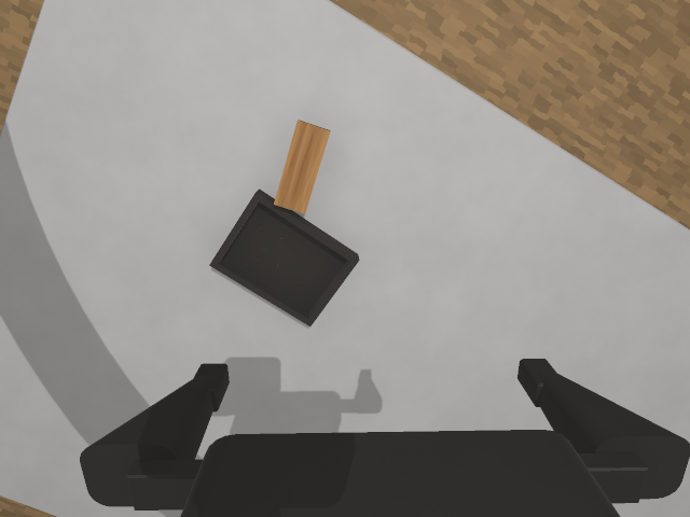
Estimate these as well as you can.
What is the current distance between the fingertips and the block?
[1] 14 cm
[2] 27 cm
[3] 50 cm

[2]

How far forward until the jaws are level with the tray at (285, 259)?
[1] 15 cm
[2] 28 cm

[2]

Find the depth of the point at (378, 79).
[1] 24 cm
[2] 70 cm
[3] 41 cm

[3]

